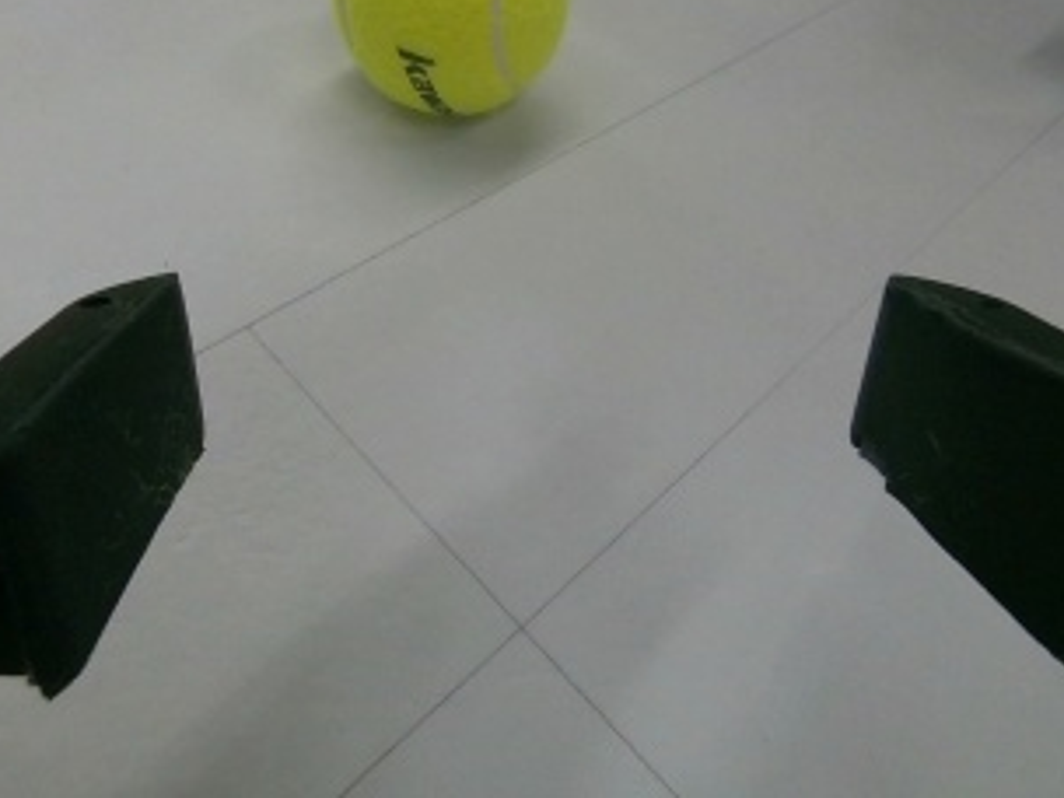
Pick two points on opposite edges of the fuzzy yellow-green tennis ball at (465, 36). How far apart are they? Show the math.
Real size: about 5.7 cm
Edge pixels: (348, 36), (558, 36)
Size in pixels = 558 - 348 = 210 px
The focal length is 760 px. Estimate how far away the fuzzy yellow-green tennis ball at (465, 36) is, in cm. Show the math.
Depth = focal length * real size / size in pixels = 760 * 5.7 / 210 = 20.6 cm
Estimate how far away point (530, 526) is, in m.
0.155
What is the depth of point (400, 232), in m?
0.200
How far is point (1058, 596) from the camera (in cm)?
6.9
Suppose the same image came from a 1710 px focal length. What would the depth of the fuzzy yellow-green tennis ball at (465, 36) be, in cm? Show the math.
Depth = focal length * real size / size in pixels = 1710 * 5.7 / 210 = 46.4 cm
